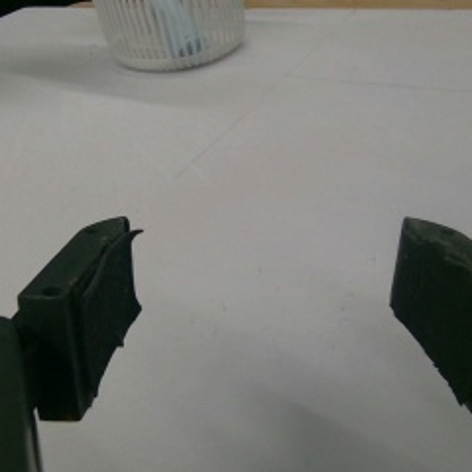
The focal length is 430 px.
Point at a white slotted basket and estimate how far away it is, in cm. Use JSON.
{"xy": [168, 34], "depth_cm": 32.6}
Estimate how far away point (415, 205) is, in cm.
19.4
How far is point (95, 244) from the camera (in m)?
0.085
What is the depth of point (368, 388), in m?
0.137
